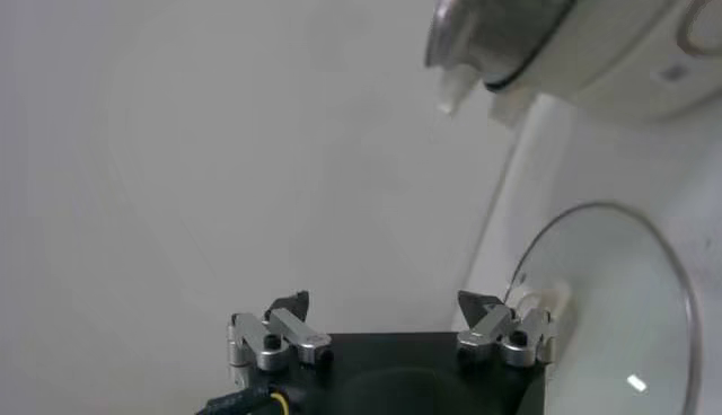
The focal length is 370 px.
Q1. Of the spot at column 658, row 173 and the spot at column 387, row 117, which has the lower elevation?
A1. spot at column 658, row 173

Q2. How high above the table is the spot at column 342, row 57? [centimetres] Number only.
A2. 33.9

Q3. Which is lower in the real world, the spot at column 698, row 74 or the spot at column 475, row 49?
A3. spot at column 698, row 74

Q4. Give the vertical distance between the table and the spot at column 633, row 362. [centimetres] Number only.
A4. 0.0

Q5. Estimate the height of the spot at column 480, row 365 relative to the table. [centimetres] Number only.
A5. 19.6

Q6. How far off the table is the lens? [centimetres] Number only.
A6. 25.4

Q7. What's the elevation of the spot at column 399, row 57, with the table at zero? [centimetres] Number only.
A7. 24.5

